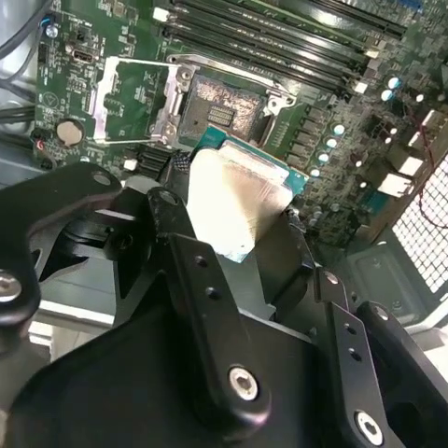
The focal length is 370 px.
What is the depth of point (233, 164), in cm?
13.7
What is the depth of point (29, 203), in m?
0.081
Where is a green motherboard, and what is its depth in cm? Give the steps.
Location: (324, 83)
Edges: (35, 123), (441, 123)
Size in pixels = 441 - 35 = 406 px
True size ≈ 32.0 cm
Depth = focal length · true size / size in pixels = 370 · 32.0 / 406 = 29.2 cm
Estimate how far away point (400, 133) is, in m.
0.298
